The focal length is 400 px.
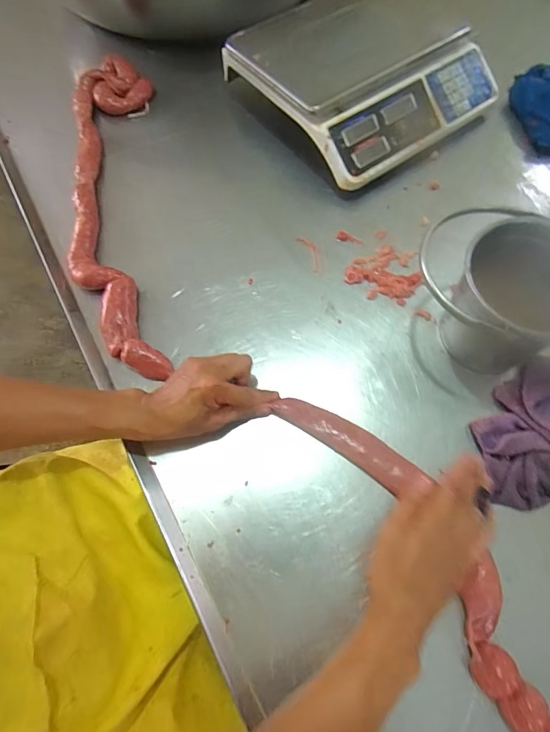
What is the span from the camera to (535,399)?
1.425 ft

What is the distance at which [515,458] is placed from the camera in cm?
41.8

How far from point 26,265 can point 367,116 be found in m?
1.544

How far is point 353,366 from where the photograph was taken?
0.498 meters

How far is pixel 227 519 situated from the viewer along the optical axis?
44.1cm

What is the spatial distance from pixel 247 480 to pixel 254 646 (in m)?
0.150

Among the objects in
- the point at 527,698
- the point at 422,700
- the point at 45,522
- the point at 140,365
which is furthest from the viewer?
the point at 422,700

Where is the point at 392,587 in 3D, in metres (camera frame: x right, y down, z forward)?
(0.104, 0.190, 0.352)

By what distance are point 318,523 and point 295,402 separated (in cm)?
13.1

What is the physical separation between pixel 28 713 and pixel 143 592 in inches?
4.81

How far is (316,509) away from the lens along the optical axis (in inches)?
17.08

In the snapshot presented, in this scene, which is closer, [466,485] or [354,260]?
[466,485]

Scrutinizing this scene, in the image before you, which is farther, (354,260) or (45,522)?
(354,260)

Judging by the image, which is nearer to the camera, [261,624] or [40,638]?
[40,638]

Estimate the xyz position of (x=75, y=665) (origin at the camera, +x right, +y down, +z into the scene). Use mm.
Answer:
(-172, 263, 384)

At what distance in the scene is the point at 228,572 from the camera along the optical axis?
0.421 m

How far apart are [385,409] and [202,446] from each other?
220 mm

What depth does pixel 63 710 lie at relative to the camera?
1.189 ft

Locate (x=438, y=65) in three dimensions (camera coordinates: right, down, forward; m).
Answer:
(0.258, -0.465, 0.582)

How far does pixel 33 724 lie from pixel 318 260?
1.765 feet

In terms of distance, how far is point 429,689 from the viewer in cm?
58.8

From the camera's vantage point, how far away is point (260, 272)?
1.872ft

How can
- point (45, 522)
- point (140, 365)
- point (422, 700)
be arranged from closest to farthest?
point (45, 522) → point (140, 365) → point (422, 700)
